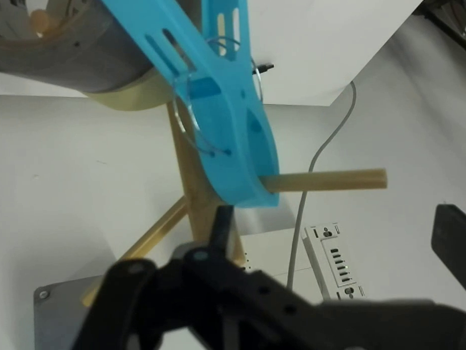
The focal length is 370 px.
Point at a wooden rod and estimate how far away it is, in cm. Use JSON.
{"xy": [357, 179], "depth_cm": 15.4}
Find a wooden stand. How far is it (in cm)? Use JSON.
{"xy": [198, 204], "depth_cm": 19.0}
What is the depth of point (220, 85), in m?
0.149
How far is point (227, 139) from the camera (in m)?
0.162
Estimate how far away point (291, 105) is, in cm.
79.5
